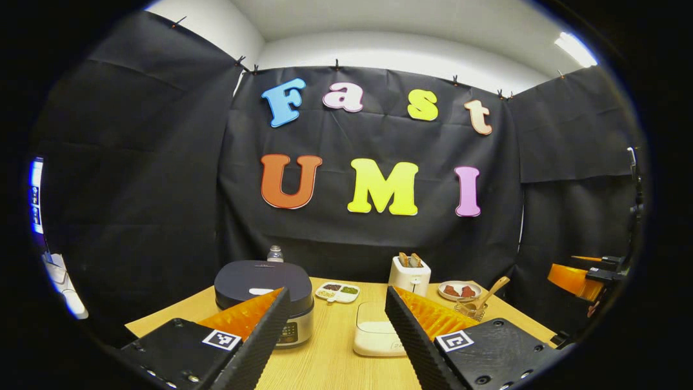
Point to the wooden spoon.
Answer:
(493, 288)

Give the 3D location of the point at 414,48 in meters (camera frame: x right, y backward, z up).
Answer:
(0.479, -1.049, 1.182)

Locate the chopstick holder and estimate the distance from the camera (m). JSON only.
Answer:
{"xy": [472, 310], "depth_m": 0.392}

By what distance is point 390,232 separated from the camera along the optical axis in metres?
0.937

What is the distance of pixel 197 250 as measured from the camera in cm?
81.4

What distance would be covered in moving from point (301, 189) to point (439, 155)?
70.8 centimetres

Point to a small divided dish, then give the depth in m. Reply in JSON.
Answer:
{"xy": [337, 292], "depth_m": 0.709}

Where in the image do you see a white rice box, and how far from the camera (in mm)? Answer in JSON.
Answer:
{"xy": [377, 336], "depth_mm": 347}

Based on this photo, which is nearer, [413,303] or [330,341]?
[413,303]

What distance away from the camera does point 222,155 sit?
3.169 ft

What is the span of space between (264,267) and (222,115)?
3.207ft

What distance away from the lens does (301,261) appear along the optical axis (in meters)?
0.927

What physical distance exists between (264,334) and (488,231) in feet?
3.577

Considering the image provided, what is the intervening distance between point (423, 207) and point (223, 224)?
3.378ft

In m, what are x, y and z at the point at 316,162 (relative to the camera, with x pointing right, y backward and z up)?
(-0.146, -0.986, 0.181)

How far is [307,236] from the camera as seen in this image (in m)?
0.939

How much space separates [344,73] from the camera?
1034 millimetres

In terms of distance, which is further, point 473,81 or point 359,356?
point 473,81

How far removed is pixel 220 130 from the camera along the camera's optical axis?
3.071 feet

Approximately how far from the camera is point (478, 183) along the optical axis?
87.7 centimetres

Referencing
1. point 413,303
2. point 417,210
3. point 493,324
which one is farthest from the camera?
point 417,210

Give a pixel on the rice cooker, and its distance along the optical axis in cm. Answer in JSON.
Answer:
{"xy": [261, 287], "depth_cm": 36.2}
